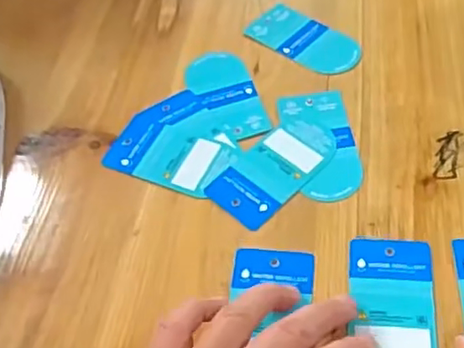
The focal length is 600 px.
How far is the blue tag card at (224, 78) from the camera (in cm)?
44.5
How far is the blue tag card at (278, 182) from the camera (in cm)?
39.7
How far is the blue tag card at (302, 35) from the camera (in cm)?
47.5
